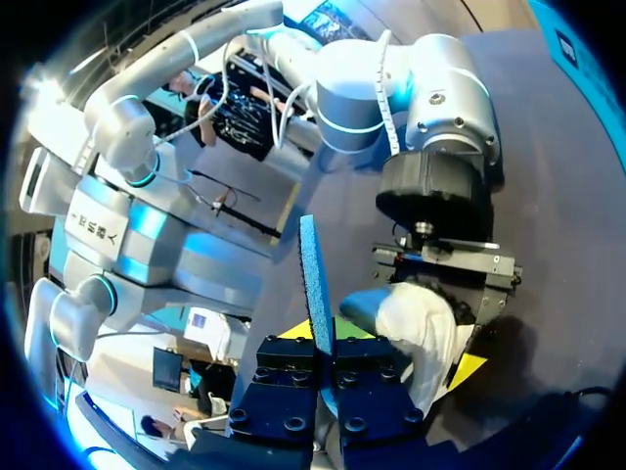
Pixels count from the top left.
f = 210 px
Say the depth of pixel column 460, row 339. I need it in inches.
4.6 in.
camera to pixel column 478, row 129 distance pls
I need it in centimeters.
11.4 cm.
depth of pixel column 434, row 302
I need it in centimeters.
11.3 cm.
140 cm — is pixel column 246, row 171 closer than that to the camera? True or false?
False.
